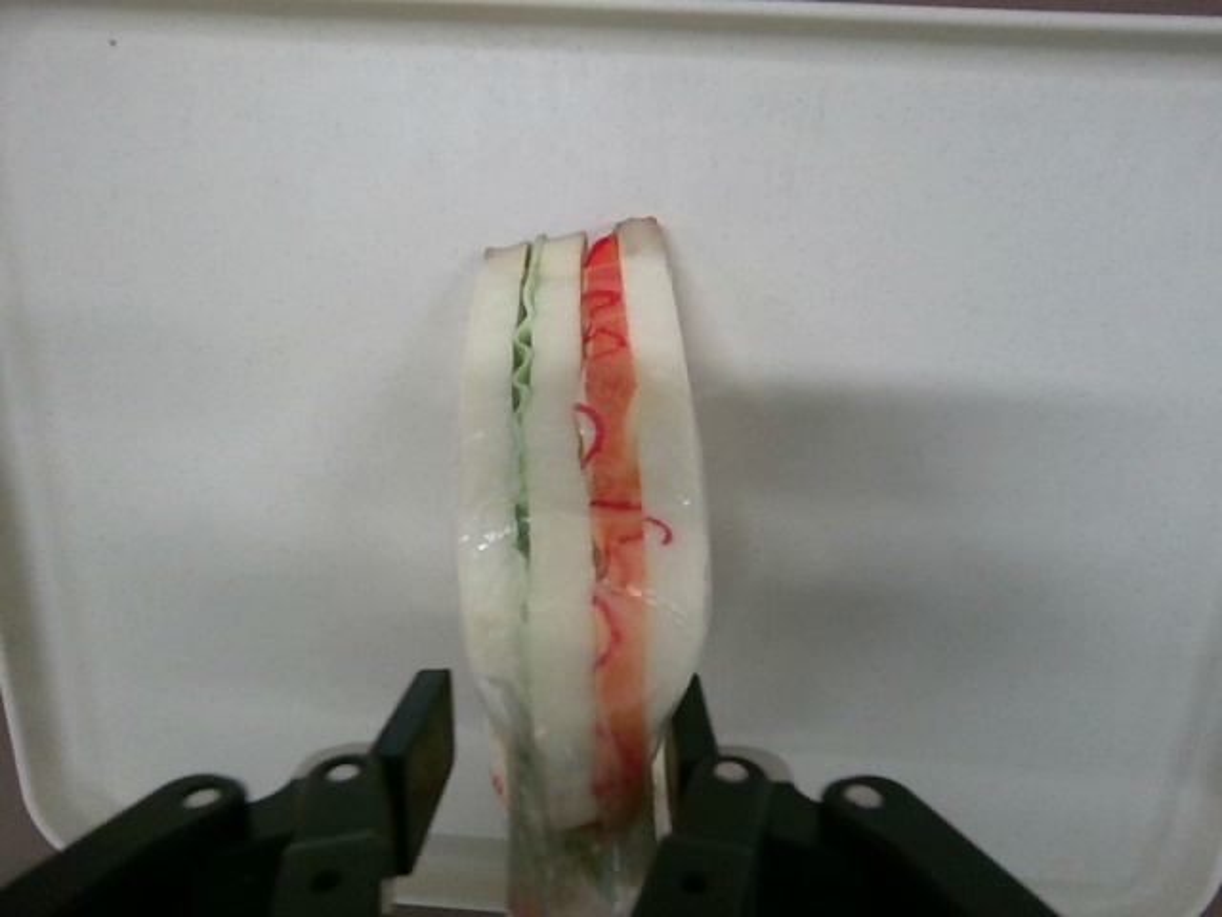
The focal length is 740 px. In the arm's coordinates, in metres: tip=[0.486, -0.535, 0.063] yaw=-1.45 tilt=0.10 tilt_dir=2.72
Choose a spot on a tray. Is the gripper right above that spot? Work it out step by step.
Tray: pixel (944, 220)
Where the gripper would land: (561, 705)
Error right in the picture ≈ 0.094 m
Error up in the picture ≈ 0.105 m
Picture right, in the arm's axes = (cos(yaw), sin(yaw)) = (cos(-1.45), sin(-1.45)) = (0.121, -0.993)
Picture up, in the arm's axes = (-sin(yaw), cos(yaw)) = (0.993, 0.121)
Move = error right × picture right + error up × picture up = 0.094 × (0.121, -0.993) + 0.105 × (0.993, 0.121) = (0.116, -0.081) m
Target = tip + move = (0.486, -0.535) + (0.116, -0.081) = (0.602, -0.616) m
Length of the move = √(0.116² + (-0.081)²) = 0.141 m
Lined up (within 0.02 m)? 0.141 ≥ 0.02, so no
